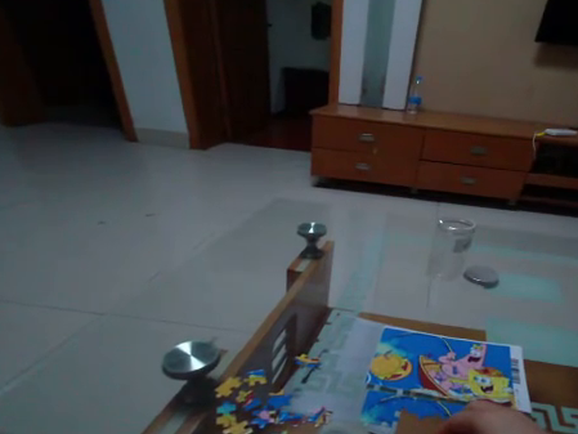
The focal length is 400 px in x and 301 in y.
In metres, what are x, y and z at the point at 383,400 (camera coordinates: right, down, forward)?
(0.088, 0.230, 0.359)

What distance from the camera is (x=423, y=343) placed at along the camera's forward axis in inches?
16.70

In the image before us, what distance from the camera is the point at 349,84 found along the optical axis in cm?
190.6

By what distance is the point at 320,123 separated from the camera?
1.756 metres

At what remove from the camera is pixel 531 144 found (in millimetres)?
1456

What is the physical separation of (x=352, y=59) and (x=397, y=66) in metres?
0.207

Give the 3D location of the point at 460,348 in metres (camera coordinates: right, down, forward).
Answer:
(0.189, 0.198, 0.412)

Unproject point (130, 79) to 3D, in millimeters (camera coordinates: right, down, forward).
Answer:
(-815, -992, 2607)

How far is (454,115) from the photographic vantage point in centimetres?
180.8

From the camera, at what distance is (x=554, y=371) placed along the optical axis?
1.960 ft

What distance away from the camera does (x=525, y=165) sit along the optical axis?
1.509m

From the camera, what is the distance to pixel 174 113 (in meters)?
2.602

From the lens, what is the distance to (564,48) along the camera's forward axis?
1.557m
